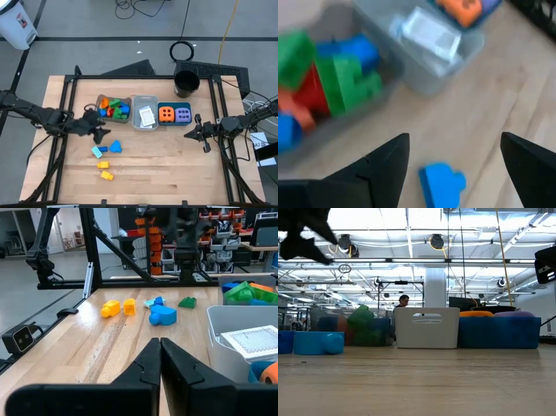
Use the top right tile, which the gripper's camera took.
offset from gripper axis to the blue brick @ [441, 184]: Left by 5 millimetres, down by 126 millimetres
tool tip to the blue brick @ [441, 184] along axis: 100 millimetres
